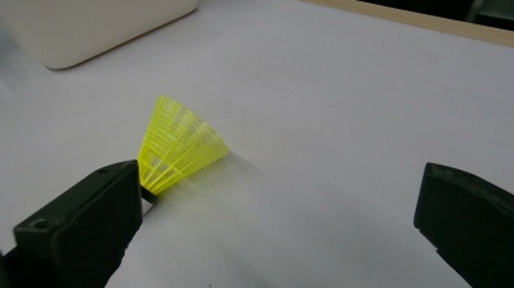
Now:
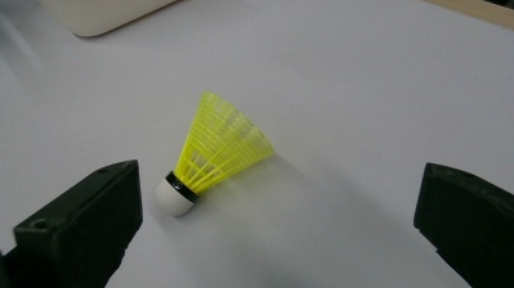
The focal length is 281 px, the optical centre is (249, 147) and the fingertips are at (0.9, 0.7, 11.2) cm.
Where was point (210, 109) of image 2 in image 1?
[161, 110]
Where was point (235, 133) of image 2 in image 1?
[185, 129]
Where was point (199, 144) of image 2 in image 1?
[152, 144]
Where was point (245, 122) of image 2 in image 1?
[194, 119]
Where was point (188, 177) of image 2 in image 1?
[144, 177]
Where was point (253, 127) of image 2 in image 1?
[202, 123]
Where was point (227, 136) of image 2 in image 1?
[178, 134]
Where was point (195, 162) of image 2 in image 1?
[150, 163]
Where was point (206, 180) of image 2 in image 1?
[162, 180]
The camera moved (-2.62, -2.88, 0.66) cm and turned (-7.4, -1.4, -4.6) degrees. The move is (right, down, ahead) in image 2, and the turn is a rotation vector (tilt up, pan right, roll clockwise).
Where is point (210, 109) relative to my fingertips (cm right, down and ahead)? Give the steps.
In image 1: (161, 110)
Lens distortion: small
Corrected for the turn = (161, 110) rotated by (7.4, 1.4, 4.6) degrees = (171, 66)
Disparity in y = 66 − 109 = -43 px
Pixels from centre = 66 − 147 = -81 px
Depth = (focal length × move down − pixels from centre × move ahead) / disparity = (281 × (-2.88) − (-81) × 0.66) / (-43) = (-809.28 − (-53.46)) / (-43) = -755.82 / (-43) = 17.6 cm
Right of the camera = (x − centre x) × depth / focal length = (210 − 249) × 17.6 / 281 = -2.4 cm
Down from the camera = (y − centre y) × depth / focal length = (109 − 147) × 17.6 / 281 = -2.4 cm
From the fingertips = (right, down, depth) − fingertips = (-2.4, -2.4, 17.6) − (0.9, 0.7, 11.2) = (-3.3, -3.1, 6.4) cm
Between the fingers? no
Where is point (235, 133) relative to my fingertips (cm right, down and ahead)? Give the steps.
In image 1: (185, 129)
Lens distortion: small
Corrected for the turn = (185, 129) rotated by (7.4, 1.4, 4.6) degrees = (194, 87)
Disparity in y = 87 − 133 = -46 px
Pixels from centre = 87 − 147 = -60 px
Depth = (focal length × move down − pixels from centre × move ahead) / disparity = (281 × (-2.88) − (-60) × 0.66) / (-46) = (-809.28 − (-39.6)) / (-46) = -769.68 / (-46) = 16.7 cm
Right of the camera = (x − centre x) × depth / focal length = (235 − 249) × 16.7 / 281 = -0.8 cm
Down from the camera = (y − centre y) × depth / focal length = (133 − 147) × 16.7 / 281 = -0.8 cm
From the fingertips = (right, down, depth) − fingertips = (-0.8, -0.8, 16.7) − (0.9, 0.7, 11.2) = (-1.7, -1.5, 5.5) cm
Between the fingers? no
